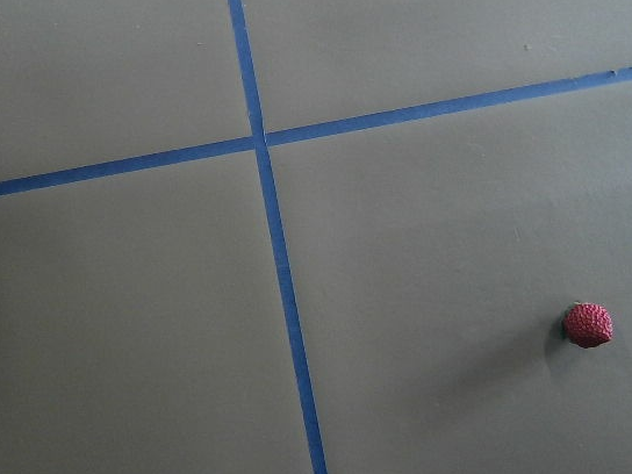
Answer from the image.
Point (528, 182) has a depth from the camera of 39 cm.
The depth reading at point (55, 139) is 40 cm.
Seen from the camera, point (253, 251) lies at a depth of 39 cm.
